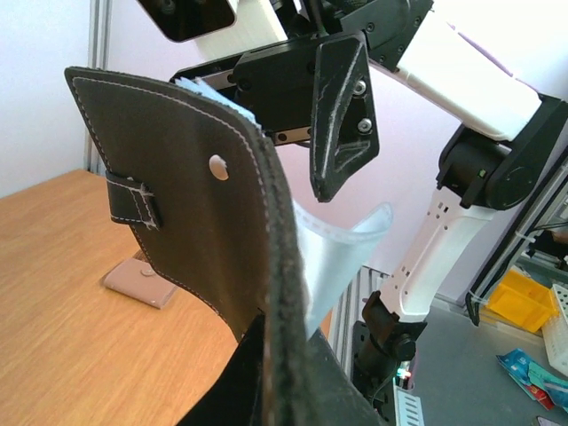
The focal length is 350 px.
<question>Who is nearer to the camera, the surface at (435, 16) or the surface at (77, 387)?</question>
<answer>The surface at (435, 16) is in front.</answer>
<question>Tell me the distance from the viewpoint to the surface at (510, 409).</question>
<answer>Close to 60.1cm.</answer>
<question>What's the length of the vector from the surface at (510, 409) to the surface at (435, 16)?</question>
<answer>roughly 66.1cm</answer>
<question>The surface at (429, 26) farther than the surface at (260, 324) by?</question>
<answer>The surface at (429, 26) is 18.9cm farther back.</answer>
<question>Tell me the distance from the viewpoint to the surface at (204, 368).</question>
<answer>The camera is 50.1cm from the surface at (204, 368).</answer>
